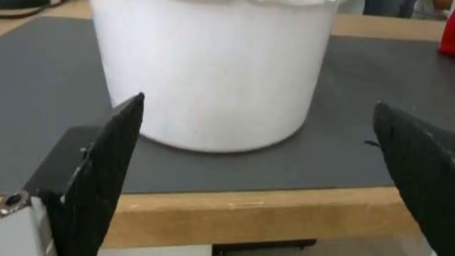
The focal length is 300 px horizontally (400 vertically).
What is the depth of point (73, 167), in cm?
8.2
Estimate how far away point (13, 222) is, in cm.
6.7
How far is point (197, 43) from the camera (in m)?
0.19
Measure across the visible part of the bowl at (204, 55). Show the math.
Actual size ~ 17.4 cm
Opposite edges: (97, 42), (319, 71)
Apparent size = sqrt((319 - 97)**2 + (71 - 42)**2) = 224 px
